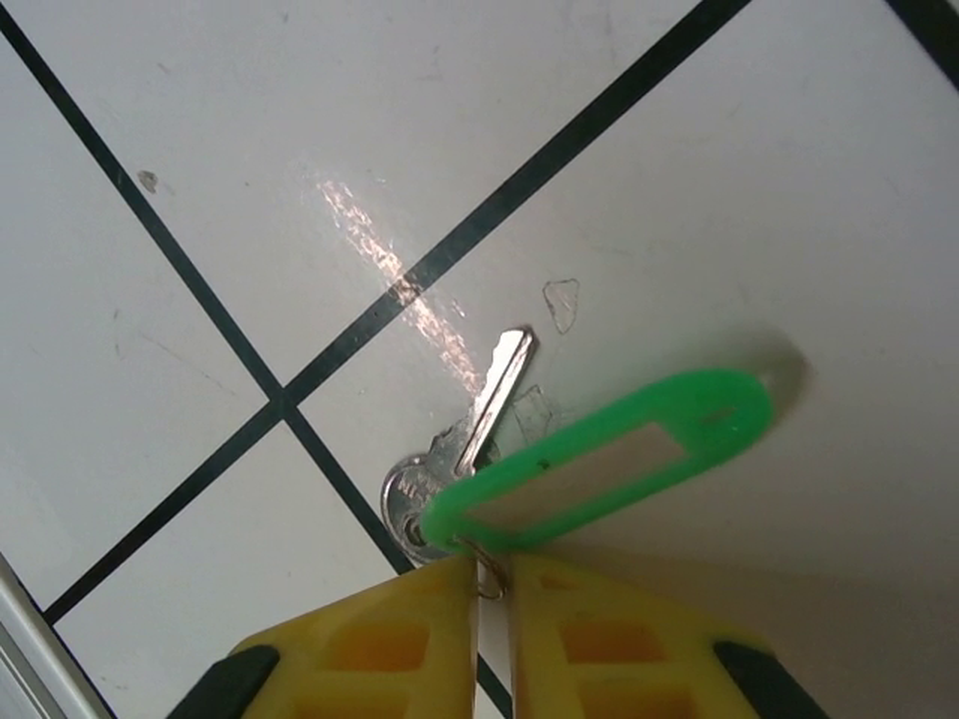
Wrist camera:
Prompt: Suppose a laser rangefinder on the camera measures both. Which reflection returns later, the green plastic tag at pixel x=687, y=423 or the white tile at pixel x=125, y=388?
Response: the white tile

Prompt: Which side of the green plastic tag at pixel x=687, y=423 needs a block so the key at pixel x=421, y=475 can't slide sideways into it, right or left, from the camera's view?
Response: left

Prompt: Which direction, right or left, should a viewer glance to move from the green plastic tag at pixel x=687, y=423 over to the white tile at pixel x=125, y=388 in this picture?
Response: left

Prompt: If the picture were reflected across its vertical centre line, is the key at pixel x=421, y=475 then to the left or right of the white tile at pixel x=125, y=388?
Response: left

